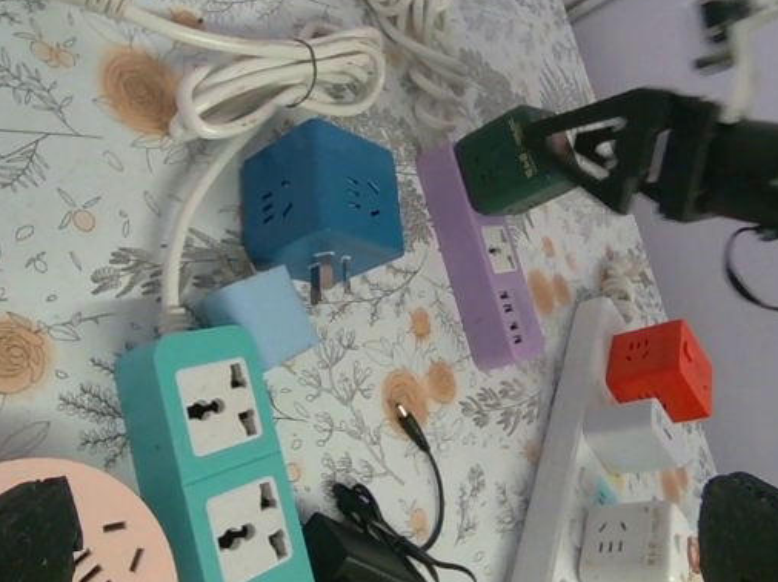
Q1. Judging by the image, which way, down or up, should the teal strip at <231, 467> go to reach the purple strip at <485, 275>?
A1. up

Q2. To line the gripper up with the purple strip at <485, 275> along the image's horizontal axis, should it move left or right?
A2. right

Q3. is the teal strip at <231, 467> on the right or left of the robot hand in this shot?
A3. left

